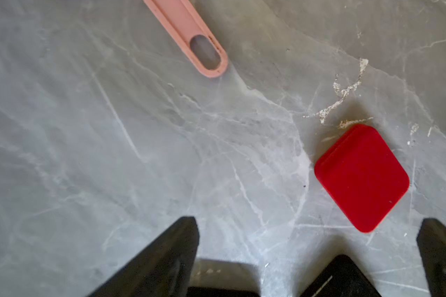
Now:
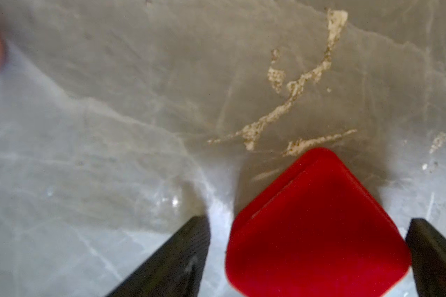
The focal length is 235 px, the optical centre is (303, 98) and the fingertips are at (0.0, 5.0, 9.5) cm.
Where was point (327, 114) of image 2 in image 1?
[359, 107]
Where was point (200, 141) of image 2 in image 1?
[299, 116]
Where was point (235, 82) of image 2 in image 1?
[318, 88]
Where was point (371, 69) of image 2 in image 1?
[379, 87]
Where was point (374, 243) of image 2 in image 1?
[393, 171]
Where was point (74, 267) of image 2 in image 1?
[224, 186]
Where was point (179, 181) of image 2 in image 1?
[286, 138]
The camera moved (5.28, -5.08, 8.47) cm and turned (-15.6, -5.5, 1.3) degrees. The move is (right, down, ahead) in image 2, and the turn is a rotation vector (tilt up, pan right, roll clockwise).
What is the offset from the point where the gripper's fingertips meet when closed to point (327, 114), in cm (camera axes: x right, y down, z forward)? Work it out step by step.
Match in image 1: (359, 107)
Lens distortion: small
With the camera's turn undone = (359, 107) rotated by (15.6, 5.5, -1.3) degrees = (385, 40)
Shift in y = 40 - 114 = -74 px
Pixels from centre = 40 - 98 = -58 px
Depth = (focal length * move down - pixels from centre * move ahead) / shift = (235 * (-5.08) - (-58) * 8.47) / (-74) = (-1193.8 - (-491.26)) / (-74) = -702.54 / (-74) = 9.5 cm
Right of the camera = (x - centre x) * depth / focal length = (327 - 303) * 9.5 / 235 = 1.0 cm
Down from the camera = (y - centre y) * depth / focal length = (114 - 98) * 9.5 / 235 = 0.6 cm
From the fingertips = (right, down, depth) - fingertips = (1.0, 0.6, 9.5) - (0.0, 5.0, 9.5) = (1.0, -4.4, 0.0) cm
If I closed now, would that point be between the fingertips? no
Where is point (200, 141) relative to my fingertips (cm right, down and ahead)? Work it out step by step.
Match in image 1: (299, 116)
Lens distortion: small
With the camera's turn undone = (299, 116) rotated by (15.6, 5.5, -1.3) degrees = (322, 51)
Shift in x = 322 - 200 = 122 px
Pixels from centre = 322 - 303 = 19 px
Depth = (focal length * move right - pixels from centre * move ahead) / shift = (235 * 5.28 - 19 * 8.47) / 122 = (1240.8 - 160.93) / 122 = 1079.87 / 122 = 8.9 cm
Right of the camera = (x - centre x) * depth / focal length = (200 - 303) * 8.9 / 235 = -3.9 cm
Down from the camera = (y - centre y) * depth / focal length = (141 - 98) * 8.9 / 235 = 1.6 cm
From the fingertips = (right, down, depth) - fingertips = (-3.9, 1.6, 8.9) - (0.0, 5.0, 9.5) = (-3.9, -3.4, -0.6) cm
If I closed now, would that point be between the fingertips? no
